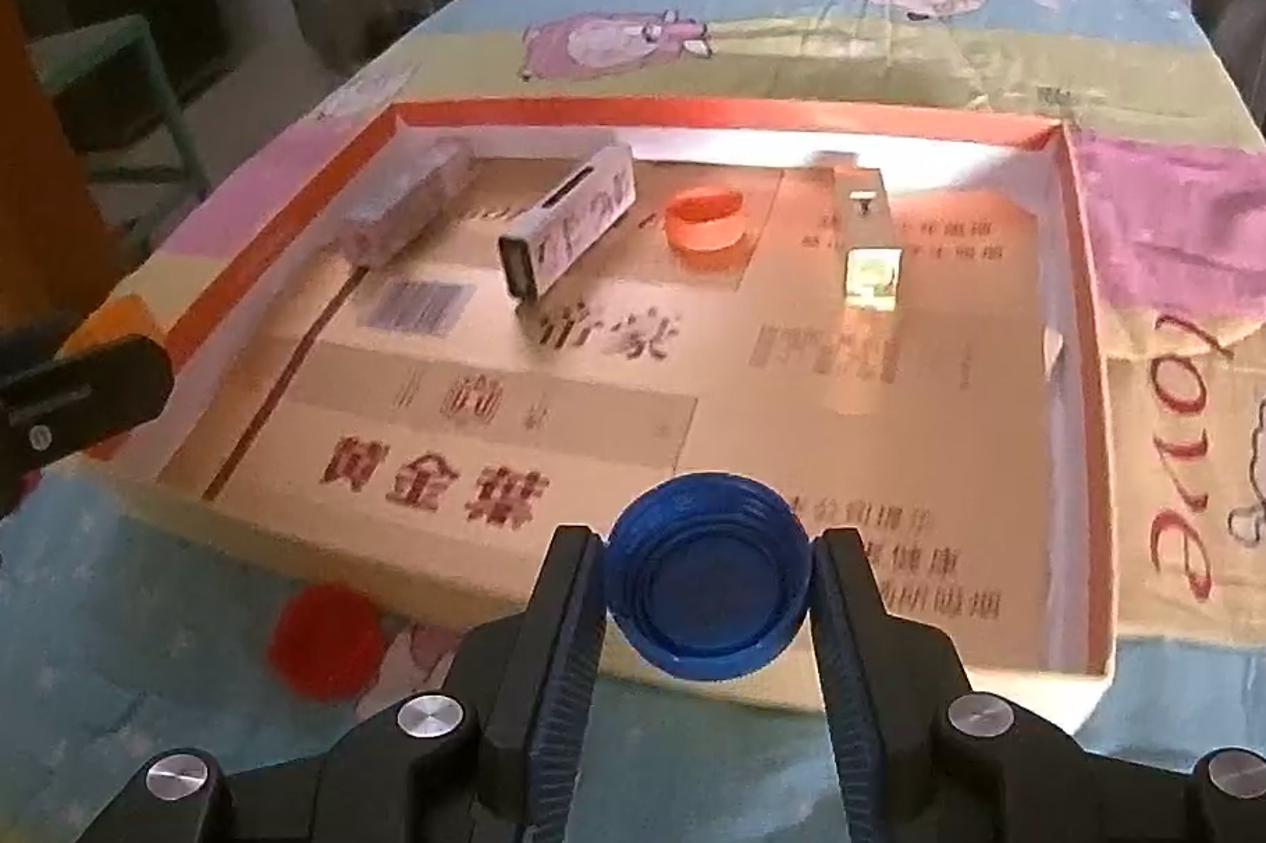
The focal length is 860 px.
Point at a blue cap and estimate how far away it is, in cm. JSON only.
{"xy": [710, 559], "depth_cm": 12.3}
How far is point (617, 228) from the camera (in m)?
0.324
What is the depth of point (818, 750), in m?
0.172
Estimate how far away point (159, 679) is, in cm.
19.3
